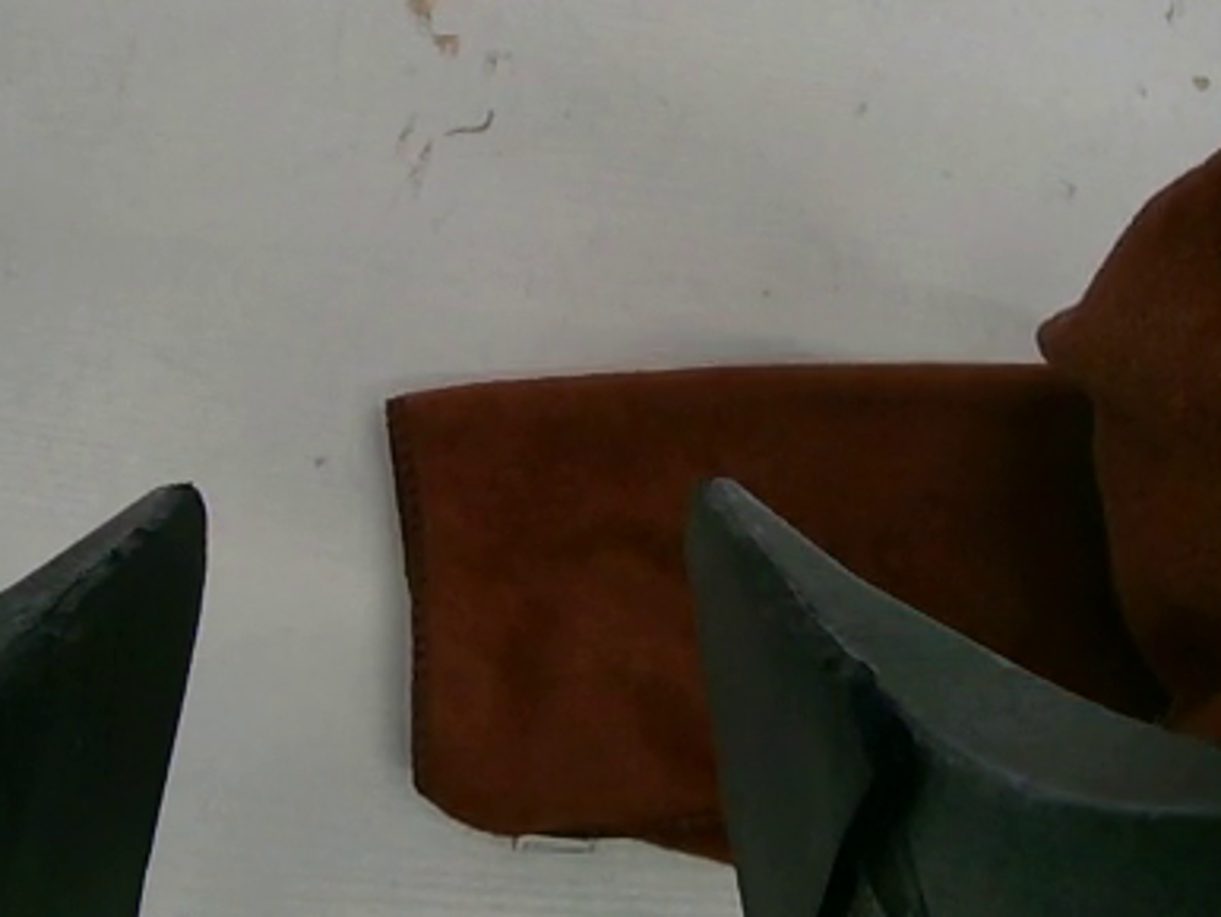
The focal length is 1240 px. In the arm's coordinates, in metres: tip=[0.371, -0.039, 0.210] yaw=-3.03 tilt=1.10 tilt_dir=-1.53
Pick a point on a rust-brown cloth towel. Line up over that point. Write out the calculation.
Rust-brown cloth towel: pixel (1181, 422)
Spot straight below the gripper: (369, 566)
Offset right in the image ≈ 0.130 m
Offset up in the image ≈ 0.019 m
Image right, in the arm's axes = (cos(yaw), sin(yaw)) = (cos(-3.03), sin(-3.03)) = (-0.994, -0.111)
Image up, in the arm's axes = (-sin(yaw), cos(yaw)) = (0.111, -0.994)
Move = offset right × image right + offset up × image up = 0.130 × (-0.994, -0.111) + 0.019 × (0.111, -0.994) = (-0.127, -0.033) m
Target = tip + move = (0.371, -0.039) + (-0.127, -0.033) = (0.244, -0.072) m
Length of the move = √((-0.127)² + (-0.033)²) = 0.131 m
Lined up before the move (within 0.02 m)? 0.131 ≥ 0.02, so no
